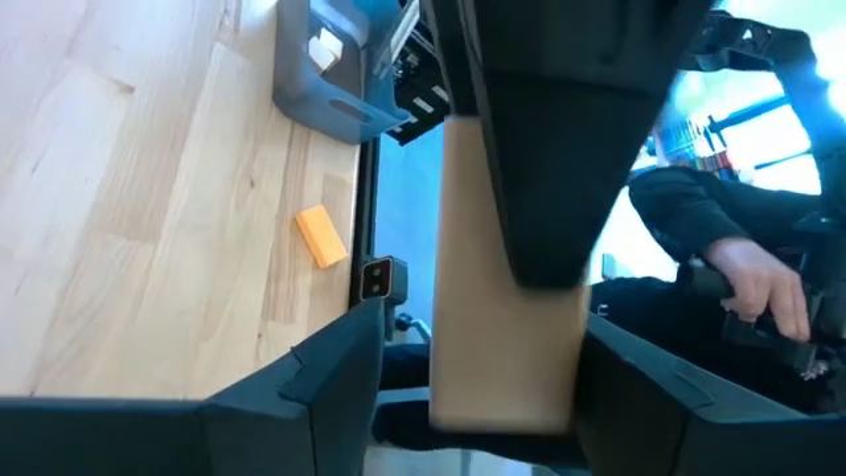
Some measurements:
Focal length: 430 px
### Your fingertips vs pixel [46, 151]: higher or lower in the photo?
Lower.

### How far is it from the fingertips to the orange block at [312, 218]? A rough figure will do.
Approximately 37 cm.

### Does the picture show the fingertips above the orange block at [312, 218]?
No.

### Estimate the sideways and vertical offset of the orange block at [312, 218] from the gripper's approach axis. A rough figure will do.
13 cm left / 7 cm down.

